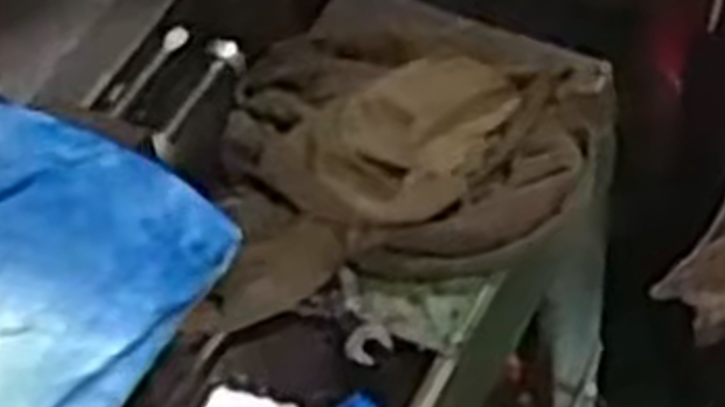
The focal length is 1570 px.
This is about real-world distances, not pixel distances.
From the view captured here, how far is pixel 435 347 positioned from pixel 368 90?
10.7 centimetres

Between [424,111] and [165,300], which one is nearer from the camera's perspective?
[165,300]

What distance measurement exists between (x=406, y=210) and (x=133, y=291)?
0.705ft

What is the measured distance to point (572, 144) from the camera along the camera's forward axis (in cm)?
65.3

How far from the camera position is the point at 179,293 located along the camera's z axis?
0.44m

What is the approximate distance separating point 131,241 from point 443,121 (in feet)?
0.78

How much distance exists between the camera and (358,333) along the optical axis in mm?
626

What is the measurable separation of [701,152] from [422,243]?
54.3cm

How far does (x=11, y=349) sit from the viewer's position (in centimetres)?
41.4

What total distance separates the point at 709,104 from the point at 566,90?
458mm

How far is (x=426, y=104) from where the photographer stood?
649mm

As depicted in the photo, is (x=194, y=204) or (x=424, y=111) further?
(x=424, y=111)

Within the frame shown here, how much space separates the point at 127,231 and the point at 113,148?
0.097 feet

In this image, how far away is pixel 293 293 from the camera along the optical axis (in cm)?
64.9

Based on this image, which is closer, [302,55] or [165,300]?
[165,300]

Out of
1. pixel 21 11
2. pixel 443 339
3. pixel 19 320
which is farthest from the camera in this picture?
pixel 443 339

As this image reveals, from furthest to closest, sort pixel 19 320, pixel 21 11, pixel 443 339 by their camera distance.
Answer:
pixel 443 339, pixel 21 11, pixel 19 320

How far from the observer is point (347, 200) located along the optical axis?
0.63 metres

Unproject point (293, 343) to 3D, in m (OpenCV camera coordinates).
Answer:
(-0.029, 0.060, 0.677)

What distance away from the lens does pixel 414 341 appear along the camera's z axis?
633mm

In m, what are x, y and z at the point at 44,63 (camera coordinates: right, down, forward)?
(-0.114, -0.050, 0.570)

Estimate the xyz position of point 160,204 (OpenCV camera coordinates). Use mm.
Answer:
(-58, 0, 456)

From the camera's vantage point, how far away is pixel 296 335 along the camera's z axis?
0.68 meters
